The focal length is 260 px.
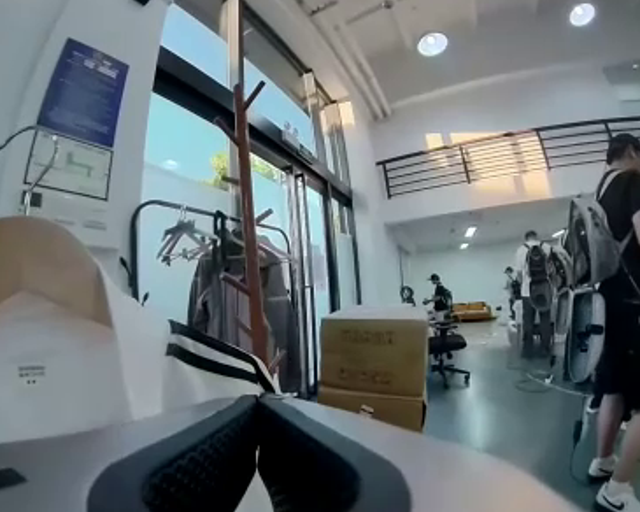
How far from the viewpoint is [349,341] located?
0.89 m

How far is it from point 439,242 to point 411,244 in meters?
0.66

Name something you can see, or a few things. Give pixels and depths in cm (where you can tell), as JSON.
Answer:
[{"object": "tan arched hanger", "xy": [23, 253]}, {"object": "clothing", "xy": [34, 332]}, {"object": "coat rack", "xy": [241, 156], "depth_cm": 62.2}]

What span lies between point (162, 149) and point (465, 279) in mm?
6149

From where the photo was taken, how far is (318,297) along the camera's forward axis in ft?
9.36

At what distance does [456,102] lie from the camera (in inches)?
189.28

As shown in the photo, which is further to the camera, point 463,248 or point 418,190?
point 463,248

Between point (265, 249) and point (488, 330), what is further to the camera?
point (488, 330)

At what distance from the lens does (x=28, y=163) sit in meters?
0.48

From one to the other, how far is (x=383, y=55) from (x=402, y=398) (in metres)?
6.14

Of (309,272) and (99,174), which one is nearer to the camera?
(99,174)

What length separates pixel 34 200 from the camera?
19.47 inches

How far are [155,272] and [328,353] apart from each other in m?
0.94

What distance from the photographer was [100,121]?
702 millimetres

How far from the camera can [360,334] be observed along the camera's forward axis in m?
0.88

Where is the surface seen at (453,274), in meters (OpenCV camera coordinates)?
(2.984, 0.393, 5.822)

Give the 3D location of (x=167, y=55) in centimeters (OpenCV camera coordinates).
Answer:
(-87.7, -127.2, 123.1)

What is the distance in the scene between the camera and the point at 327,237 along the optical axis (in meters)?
3.28
